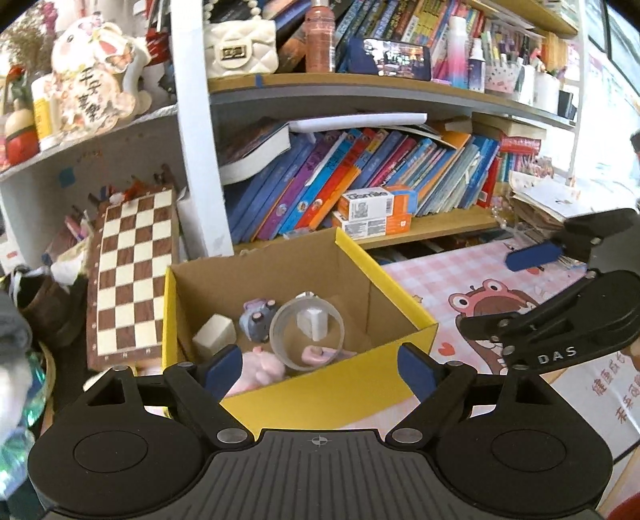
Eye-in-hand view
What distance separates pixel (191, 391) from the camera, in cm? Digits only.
7.7
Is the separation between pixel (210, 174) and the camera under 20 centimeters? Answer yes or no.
No.
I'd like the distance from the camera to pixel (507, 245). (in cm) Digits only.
59.2
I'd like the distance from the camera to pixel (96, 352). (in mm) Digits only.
299
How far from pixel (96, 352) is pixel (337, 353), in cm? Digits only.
31.6
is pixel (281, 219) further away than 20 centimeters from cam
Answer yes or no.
Yes.
